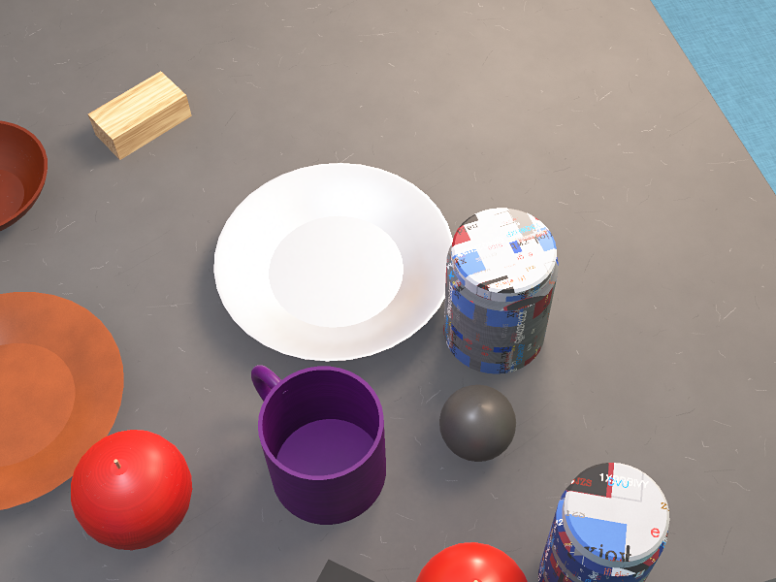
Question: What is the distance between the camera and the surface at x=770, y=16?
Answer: 217.3 cm

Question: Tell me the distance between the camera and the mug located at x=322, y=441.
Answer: 80.1 cm

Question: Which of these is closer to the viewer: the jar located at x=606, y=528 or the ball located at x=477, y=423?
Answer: the jar

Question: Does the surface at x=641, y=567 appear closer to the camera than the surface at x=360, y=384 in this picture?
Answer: yes

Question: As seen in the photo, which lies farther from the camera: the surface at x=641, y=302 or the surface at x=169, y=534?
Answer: the surface at x=641, y=302

